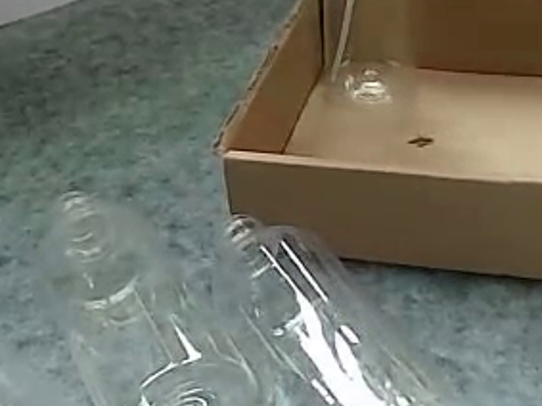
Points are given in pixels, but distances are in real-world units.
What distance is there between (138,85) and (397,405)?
0.227 m

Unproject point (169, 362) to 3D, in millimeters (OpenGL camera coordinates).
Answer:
(-33, -51, -275)

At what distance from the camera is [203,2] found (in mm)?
492

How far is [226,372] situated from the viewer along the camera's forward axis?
27.1 centimetres

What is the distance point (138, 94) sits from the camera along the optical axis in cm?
41.6

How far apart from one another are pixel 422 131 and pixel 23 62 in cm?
20.3

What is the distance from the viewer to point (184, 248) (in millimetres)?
322

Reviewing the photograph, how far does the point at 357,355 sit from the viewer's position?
27.3 cm

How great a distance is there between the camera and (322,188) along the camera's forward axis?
0.953 feet

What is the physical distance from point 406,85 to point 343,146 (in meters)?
0.058

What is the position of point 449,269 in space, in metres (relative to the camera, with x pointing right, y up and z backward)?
(0.062, -0.023, -0.298)

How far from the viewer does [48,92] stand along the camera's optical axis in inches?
16.58

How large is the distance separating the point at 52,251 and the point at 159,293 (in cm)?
4.9

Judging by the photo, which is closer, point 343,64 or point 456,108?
point 456,108

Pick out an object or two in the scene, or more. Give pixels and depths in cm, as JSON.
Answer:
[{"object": "box", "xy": [477, 228], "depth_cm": 28.3}]

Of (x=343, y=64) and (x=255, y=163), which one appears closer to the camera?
(x=255, y=163)

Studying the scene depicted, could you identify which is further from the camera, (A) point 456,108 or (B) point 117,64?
(B) point 117,64

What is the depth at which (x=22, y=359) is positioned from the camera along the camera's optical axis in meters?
0.281
